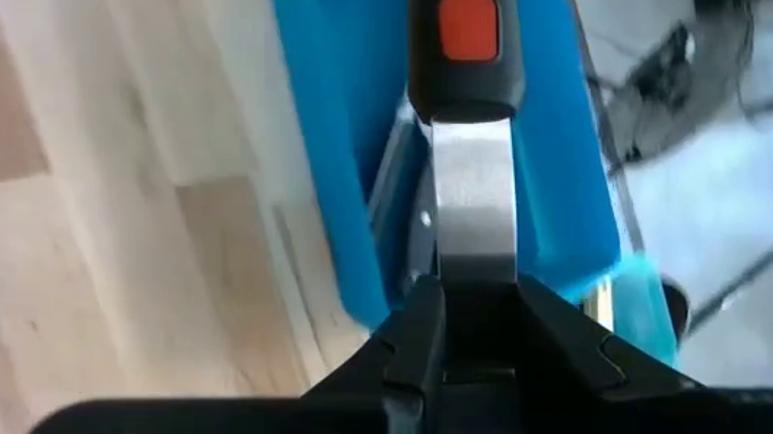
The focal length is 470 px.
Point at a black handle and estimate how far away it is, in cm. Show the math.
Location: (464, 53)
Edge pixels: (409, 35), (518, 35)
Apparent span = 518 - 409 = 109 px
Physical span ≈ 2.4 cm
Depth = focal length · physical span / apparent span = 470 · 2.4 / 109 = 10.3 cm
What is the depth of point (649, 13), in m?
2.172
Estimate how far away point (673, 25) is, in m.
2.281
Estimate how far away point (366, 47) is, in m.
0.310
